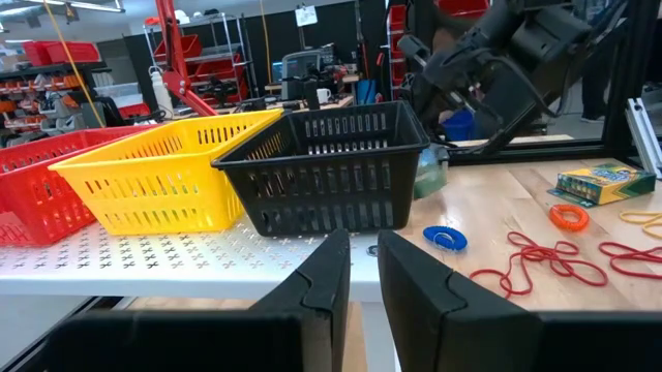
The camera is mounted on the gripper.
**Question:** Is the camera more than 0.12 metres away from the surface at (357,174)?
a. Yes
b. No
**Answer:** a

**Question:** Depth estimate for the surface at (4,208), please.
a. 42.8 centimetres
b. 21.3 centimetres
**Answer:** b

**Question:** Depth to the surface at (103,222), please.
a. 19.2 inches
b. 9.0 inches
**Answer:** b

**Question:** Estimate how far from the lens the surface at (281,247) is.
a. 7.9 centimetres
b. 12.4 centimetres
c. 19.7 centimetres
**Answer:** c

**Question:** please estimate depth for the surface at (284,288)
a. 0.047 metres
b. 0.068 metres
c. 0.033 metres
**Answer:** b

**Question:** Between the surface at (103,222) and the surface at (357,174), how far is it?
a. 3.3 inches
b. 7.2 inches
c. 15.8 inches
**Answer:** b

